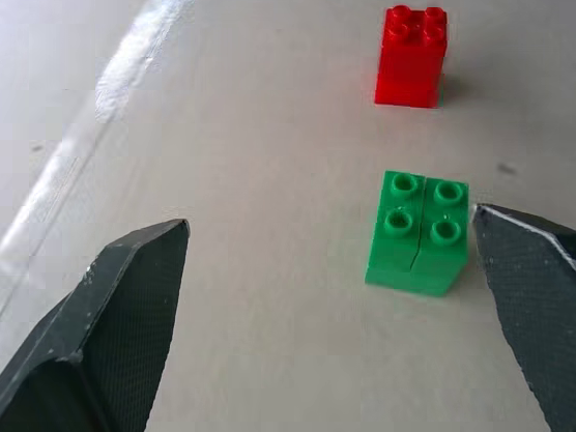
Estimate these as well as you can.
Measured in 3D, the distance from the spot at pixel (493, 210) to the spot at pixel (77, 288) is 8.8cm.
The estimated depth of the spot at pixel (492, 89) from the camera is 21.3cm.
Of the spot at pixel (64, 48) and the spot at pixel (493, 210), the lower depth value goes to the spot at pixel (493, 210).
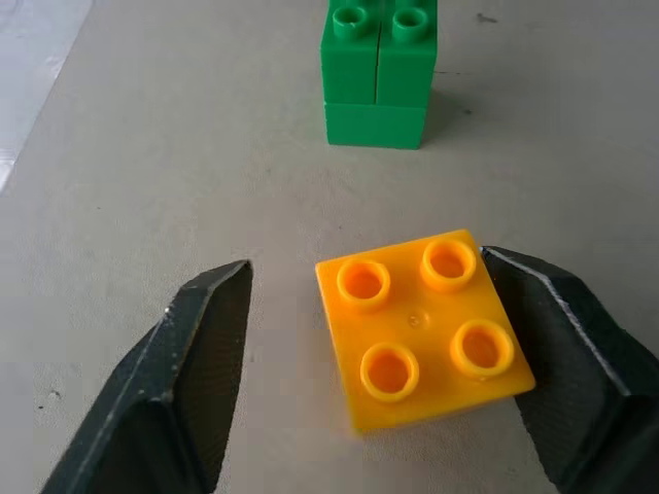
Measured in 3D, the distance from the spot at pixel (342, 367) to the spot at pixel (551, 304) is 4.0cm.
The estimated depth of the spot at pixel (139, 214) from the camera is 13.1cm.
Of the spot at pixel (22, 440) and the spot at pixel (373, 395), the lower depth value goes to the spot at pixel (373, 395).
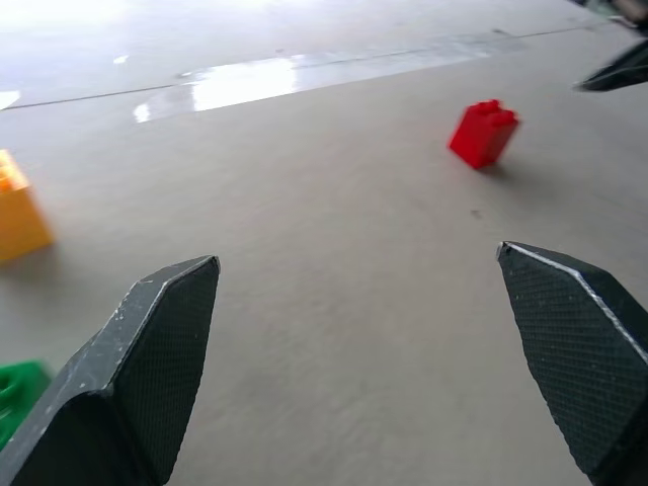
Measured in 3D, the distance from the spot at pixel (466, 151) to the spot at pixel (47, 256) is 29.3cm.
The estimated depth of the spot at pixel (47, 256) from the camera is 20.1cm.
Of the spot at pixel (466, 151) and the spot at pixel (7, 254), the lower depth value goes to the spot at pixel (7, 254).
